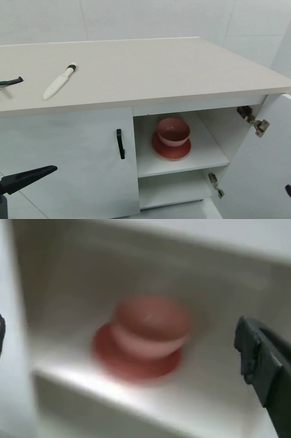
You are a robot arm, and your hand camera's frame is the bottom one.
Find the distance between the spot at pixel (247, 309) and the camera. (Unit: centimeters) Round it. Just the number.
68
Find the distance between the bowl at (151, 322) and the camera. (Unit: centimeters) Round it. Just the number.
59
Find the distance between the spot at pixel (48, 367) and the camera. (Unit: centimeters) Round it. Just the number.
50
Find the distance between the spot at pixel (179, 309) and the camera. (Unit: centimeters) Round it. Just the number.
55
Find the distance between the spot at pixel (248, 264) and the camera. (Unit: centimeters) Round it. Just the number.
75
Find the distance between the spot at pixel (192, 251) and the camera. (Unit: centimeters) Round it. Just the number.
77
